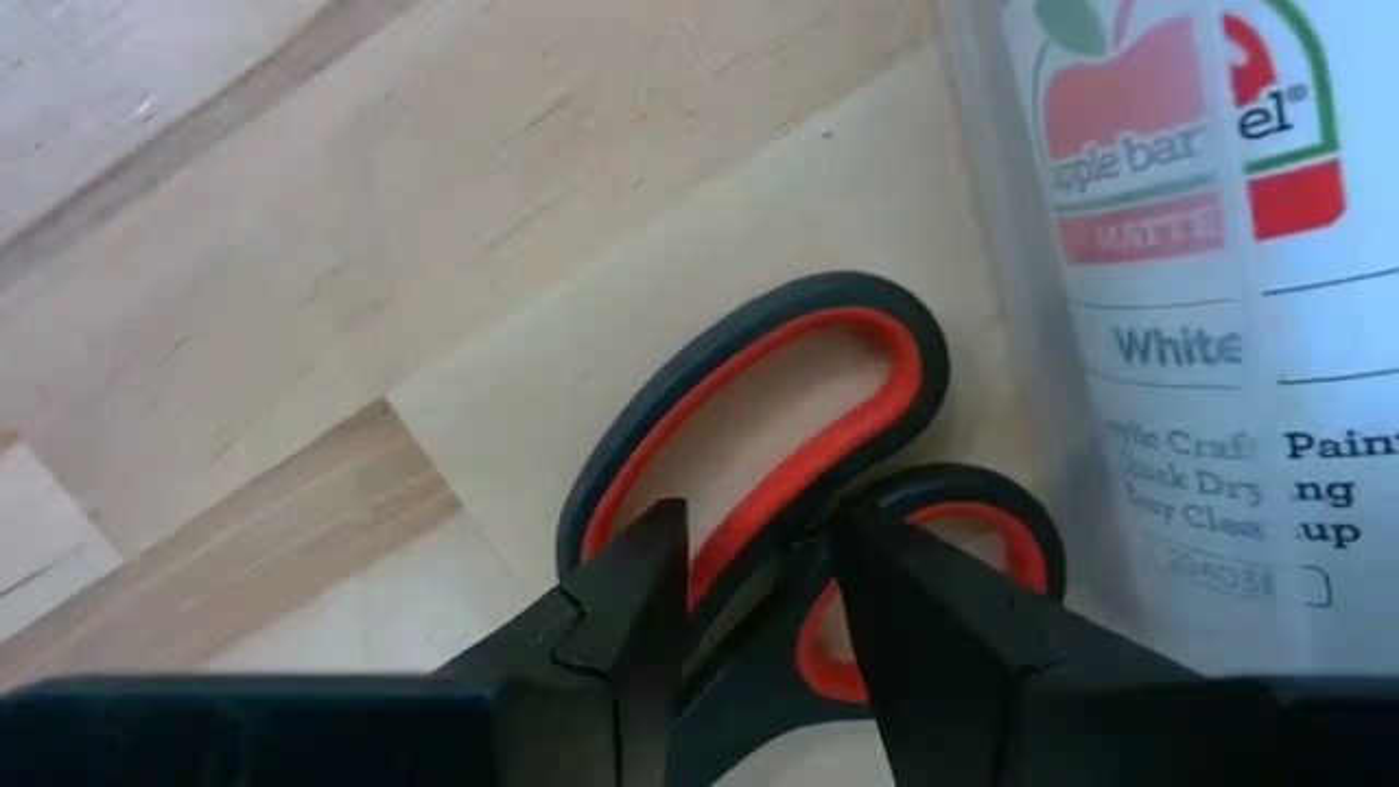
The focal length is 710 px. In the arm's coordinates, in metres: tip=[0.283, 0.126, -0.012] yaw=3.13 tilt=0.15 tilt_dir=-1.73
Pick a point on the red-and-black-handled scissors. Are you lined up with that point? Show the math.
Red-and-black-handled scissors: pixel (759, 663)
Spot straight below the gripper: (770, 524)
Error right in the image ≈ -0.002 m
Error up in the image ≈ -0.022 m
Image right, in the arm's axes = (cos(yaw), sin(yaw)) = (cos(3.13), sin(3.13)) = (-1.000, 0.012)
Image up, in the arm's axes = (-sin(yaw), cos(yaw)) = (-0.012, -1.000)
Move = error right · image right + error up · image up = -0.002 · (-1.000, 0.012) + (-0.022) · (-0.012, -1.000) = (0.002, 0.022) m
New position = tip + move = (0.283, 0.126) + (0.002, 0.022) = (0.285, 0.148) m
Distance to move = √(0.002² + 0.022²) = 0.022 m
Lined up (within 0.02 m)? 0.022 ≥ 0.02, so no
